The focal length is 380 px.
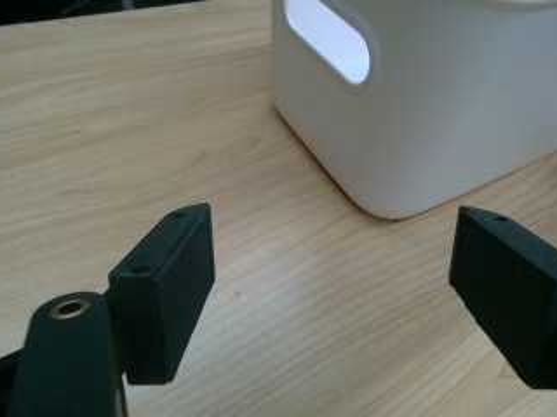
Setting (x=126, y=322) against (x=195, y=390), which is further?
(x=195, y=390)

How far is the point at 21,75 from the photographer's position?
31.8cm

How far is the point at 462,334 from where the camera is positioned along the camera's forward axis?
20.7 centimetres

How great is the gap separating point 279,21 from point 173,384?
0.726 ft

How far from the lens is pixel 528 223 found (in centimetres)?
26.2

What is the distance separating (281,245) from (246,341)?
62 millimetres

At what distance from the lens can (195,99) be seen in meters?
0.318

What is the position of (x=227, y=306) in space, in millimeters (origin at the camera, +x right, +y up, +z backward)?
(-28, -54, -209)

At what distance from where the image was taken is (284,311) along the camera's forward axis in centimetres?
20.9

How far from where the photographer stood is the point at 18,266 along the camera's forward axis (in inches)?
8.41

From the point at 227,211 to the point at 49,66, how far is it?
21.9cm

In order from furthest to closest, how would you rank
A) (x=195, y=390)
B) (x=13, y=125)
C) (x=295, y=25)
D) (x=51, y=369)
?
(x=13, y=125), (x=295, y=25), (x=195, y=390), (x=51, y=369)

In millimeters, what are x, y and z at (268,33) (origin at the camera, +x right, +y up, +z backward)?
(-9, 185, -399)

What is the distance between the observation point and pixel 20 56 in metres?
0.335

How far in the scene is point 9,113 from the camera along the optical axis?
28.9 centimetres

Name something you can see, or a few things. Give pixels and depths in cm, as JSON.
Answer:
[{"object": "white bin", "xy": [465, 96], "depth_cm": 16.5}]

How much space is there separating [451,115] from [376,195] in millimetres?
70

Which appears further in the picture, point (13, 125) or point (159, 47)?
point (159, 47)
